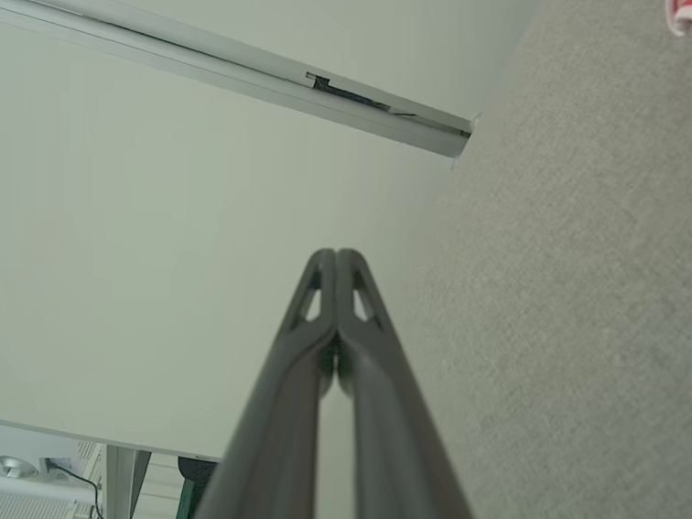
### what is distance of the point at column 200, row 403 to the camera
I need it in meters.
1.097 meters

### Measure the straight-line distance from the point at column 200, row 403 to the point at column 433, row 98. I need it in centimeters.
87.3 centimeters

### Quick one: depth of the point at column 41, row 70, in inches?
24.8 inches

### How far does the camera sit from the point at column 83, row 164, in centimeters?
71.8 centimeters

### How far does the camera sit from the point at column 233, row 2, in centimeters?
58.4 centimeters

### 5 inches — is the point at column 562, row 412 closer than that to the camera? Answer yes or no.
No

